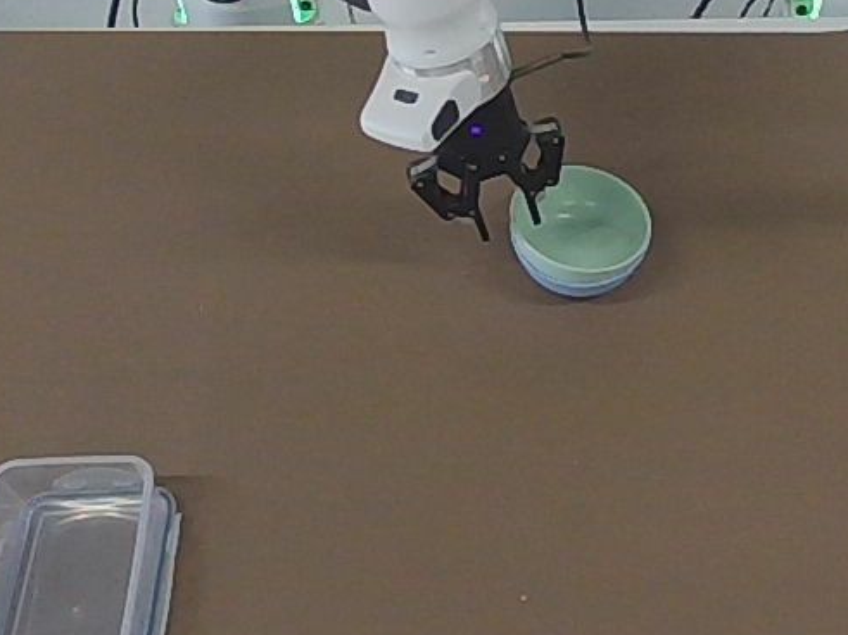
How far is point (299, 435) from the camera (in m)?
0.95
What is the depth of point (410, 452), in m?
0.94
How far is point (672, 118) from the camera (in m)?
1.17
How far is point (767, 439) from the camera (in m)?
0.95
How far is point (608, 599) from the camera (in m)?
0.87
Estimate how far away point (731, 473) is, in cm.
93.2
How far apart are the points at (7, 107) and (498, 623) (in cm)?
78.1
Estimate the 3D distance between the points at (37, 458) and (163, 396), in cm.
11.4
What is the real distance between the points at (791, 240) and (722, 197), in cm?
8.5
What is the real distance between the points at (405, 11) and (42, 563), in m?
0.54
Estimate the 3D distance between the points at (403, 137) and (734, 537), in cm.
43.8
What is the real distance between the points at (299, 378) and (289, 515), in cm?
13.1
